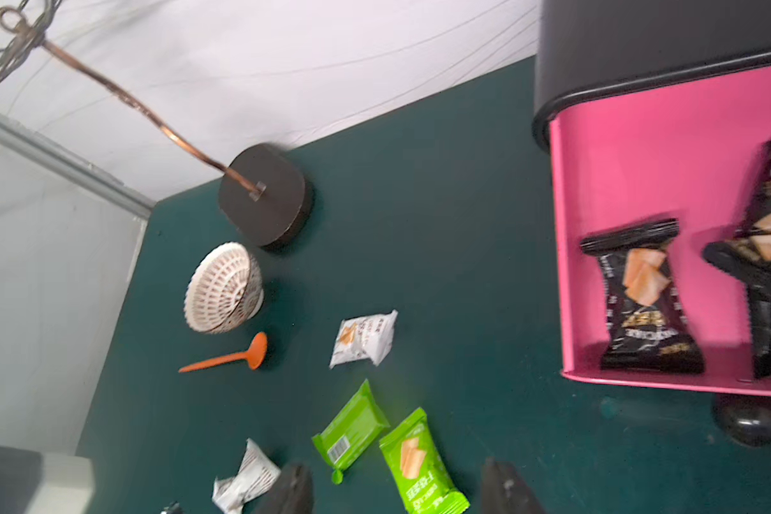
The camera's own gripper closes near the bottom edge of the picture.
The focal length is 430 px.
What's the forward offset of the pink drawer located at <720, 92> from the fingertips along the tool axis?
201 millimetres
What planar move lines the claw up with the pink drawer located at <720, 92>, no forward motion?
right: 195 millimetres, up: 52 millimetres
